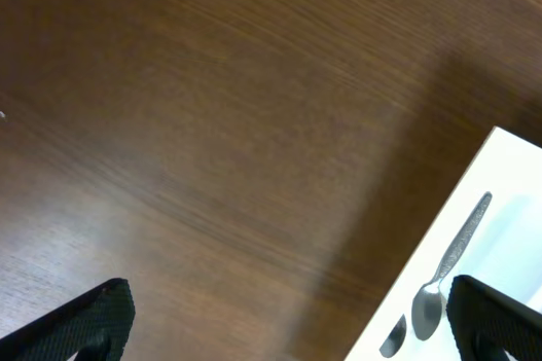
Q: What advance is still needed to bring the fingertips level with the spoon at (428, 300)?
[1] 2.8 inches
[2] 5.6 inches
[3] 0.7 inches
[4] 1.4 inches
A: 2
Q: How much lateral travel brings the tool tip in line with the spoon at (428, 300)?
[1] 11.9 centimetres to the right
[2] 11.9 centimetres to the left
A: 1
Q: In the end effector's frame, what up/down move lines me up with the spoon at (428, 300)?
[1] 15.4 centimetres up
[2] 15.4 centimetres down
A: 2
